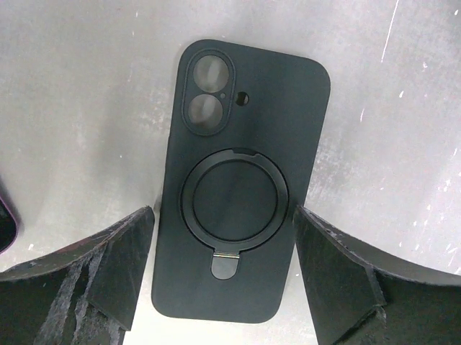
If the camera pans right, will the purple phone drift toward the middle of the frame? No
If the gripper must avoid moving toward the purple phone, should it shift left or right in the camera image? Right
